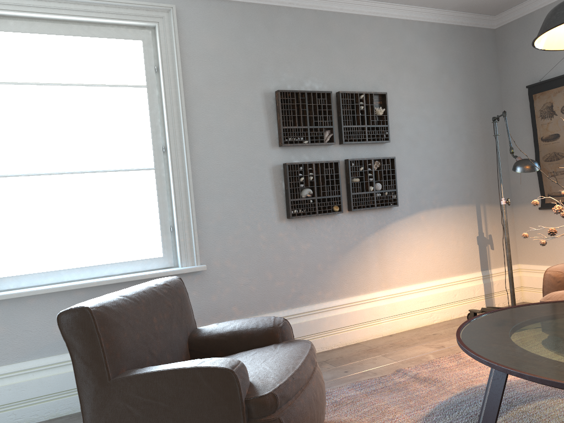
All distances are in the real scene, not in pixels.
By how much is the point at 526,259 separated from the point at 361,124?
7.07 ft

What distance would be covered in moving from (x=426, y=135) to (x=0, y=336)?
3542mm

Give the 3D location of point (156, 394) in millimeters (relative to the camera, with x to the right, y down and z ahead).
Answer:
(-471, 700, 1836)

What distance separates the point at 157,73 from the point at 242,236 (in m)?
1.28

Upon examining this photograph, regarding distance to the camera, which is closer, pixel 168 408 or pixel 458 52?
pixel 168 408

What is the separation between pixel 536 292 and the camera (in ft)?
14.9

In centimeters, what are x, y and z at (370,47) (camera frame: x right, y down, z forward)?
(74, -135, 409)

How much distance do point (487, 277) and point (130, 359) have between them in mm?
3561

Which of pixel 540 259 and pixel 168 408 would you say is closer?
pixel 168 408

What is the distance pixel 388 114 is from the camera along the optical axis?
4.05 meters

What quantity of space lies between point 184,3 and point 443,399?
9.82 feet

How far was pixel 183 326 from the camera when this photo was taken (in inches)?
97.4

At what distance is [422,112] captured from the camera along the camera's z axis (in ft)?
14.1

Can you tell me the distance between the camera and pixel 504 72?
4.70 metres

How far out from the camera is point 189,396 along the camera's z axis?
1.80m

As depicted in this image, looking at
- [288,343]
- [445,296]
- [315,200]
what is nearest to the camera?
[288,343]

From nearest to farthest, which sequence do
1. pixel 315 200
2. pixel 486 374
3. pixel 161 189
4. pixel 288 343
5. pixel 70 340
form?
1. pixel 70 340
2. pixel 288 343
3. pixel 486 374
4. pixel 161 189
5. pixel 315 200

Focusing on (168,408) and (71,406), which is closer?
(168,408)

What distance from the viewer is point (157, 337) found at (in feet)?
7.30

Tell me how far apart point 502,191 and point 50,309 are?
124 inches

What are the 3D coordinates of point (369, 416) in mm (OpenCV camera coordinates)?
(437, 1039, 2443)

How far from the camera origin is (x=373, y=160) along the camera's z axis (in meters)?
3.95

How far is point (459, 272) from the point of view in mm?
4401
